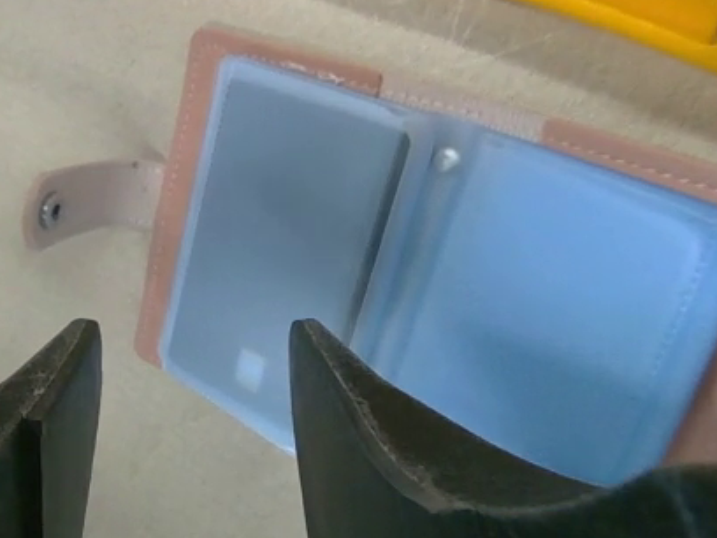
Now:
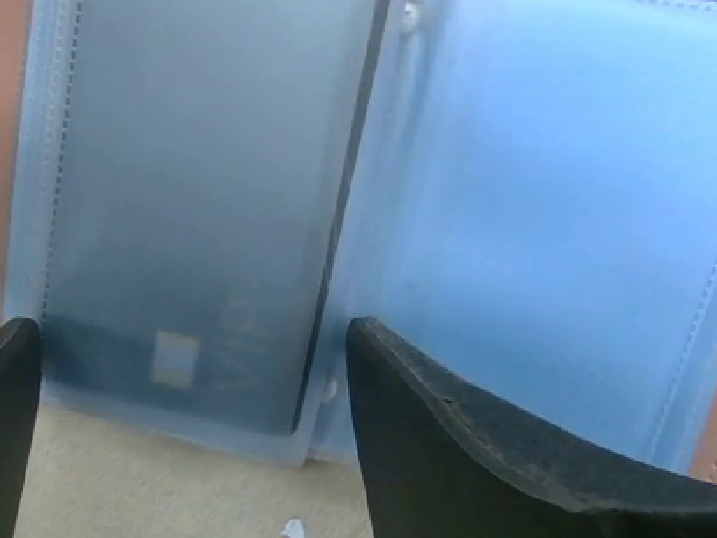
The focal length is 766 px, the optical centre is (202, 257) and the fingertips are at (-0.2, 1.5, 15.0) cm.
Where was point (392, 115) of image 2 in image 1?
[423, 227]
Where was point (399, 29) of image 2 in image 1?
[434, 167]
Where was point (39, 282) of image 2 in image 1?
[180, 295]
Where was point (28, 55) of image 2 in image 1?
[203, 152]
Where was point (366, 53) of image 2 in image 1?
[388, 180]
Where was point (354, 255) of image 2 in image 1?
[380, 317]
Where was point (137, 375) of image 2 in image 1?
[230, 378]
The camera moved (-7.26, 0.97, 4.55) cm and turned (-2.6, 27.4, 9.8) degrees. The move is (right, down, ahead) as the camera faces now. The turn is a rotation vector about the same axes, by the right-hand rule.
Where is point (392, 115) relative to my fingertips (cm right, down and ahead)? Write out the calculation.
In image 1: (423, 227)
Lens distortion: small
Without the rotation = (423, 227) rotated by (2.6, -27.4, -9.8) degrees = (39, 187)
Shift in x = 39 - 392 = -353 px
Pixels from centre = 39 - 202 = -163 px
Depth = (focal length * move right - pixels from centre * move ahead) / shift = (766 * (-7.26) - (-163) * 4.55) / (-353) = (-5561.16 - (-741.65)) / (-353) = -4819.51 / (-353) = 13.7 cm
Right of the camera = (x - centre x) * depth / focal length = (392 - 202) * 13.7 / 766 = 3.4 cm
Down from the camera = (y - centre y) * depth / focal length = (115 - 257) * 13.7 / 766 = -2.5 cm
Offset = (right, down, depth) - fingertips = (3.4, -2.5, 13.7) - (-0.2, 1.5, 15.0) = (3.6, -4.0, -1.3) cm
Between the fingers? no
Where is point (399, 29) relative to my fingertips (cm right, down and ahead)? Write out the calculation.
In image 1: (434, 167)
Lens distortion: small
Without the rotation = (434, 167) rotated by (2.6, -27.4, -9.8) degrees = (40, 127)
Shift in x = 40 - 399 = -359 px
Pixels from centre = 40 - 202 = -162 px
Depth = (focal length * move right - pixels from centre * move ahead) / shift = (766 * (-7.26) - (-162) * 4.55) / (-359) = (-5561.16 - (-737.1)) / (-359) = -4824.06 / (-359) = 13.4 cm
Right of the camera = (x - centre x) * depth / focal length = (399 - 202) * 13.4 / 766 = 3.4 cm
Down from the camera = (y - centre y) * depth / focal length = (29 - 257) * 13.4 / 766 = -4.0 cm
Offset = (right, down, depth) - fingertips = (3.4, -4.0, 13.4) - (-0.2, 1.5, 15.0) = (3.6, -5.5, -1.6) cm
Between the fingers? no
